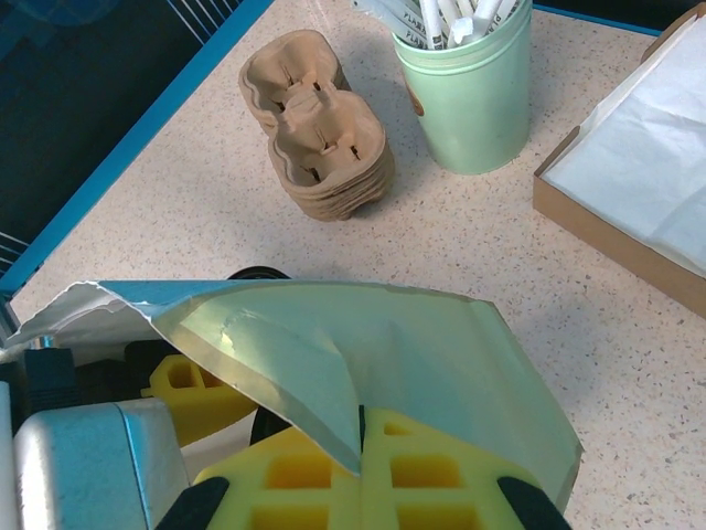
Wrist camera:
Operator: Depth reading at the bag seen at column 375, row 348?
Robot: 4.4 inches.
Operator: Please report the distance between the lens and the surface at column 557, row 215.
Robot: 14.8 inches.
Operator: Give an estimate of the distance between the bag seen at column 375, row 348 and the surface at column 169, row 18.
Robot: 29.1 inches.
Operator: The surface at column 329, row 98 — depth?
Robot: 16.8 inches.
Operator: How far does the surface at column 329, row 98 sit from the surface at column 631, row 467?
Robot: 15.8 inches.
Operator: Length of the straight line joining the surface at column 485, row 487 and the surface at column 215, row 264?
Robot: 19.3 inches.
